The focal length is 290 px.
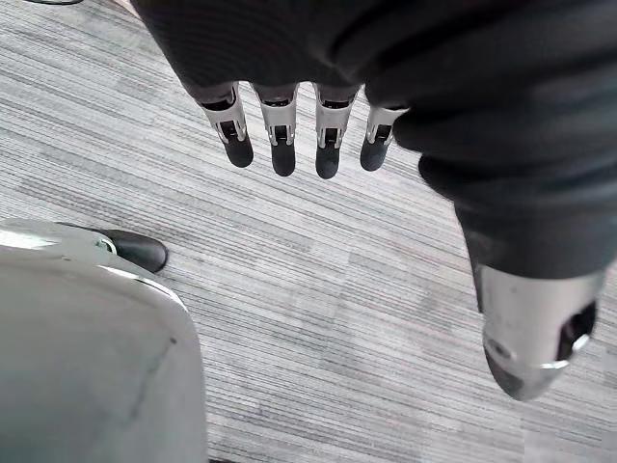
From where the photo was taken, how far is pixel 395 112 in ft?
0.409

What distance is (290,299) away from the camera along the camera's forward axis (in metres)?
0.554

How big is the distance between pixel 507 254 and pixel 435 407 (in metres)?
0.640

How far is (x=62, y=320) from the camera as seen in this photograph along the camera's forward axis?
0.423 feet

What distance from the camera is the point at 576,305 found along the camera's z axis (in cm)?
6.8

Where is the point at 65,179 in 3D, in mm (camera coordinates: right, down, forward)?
(-426, -102, 491)

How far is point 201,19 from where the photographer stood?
6.9cm

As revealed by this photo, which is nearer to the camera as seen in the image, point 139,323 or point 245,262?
point 139,323

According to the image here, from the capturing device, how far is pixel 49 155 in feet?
1.607

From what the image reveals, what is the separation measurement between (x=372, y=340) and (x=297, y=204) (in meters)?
0.309

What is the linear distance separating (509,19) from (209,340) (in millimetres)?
558

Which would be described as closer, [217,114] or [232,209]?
[217,114]

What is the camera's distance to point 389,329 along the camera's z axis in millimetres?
588

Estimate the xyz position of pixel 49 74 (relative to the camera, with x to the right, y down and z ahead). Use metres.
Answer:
(-0.479, -0.296, 0.514)

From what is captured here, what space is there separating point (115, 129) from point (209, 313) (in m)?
0.367

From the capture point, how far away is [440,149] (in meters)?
0.062

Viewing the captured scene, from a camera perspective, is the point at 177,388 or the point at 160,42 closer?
the point at 160,42

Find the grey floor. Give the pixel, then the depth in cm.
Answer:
(337, 317), 57.0 cm
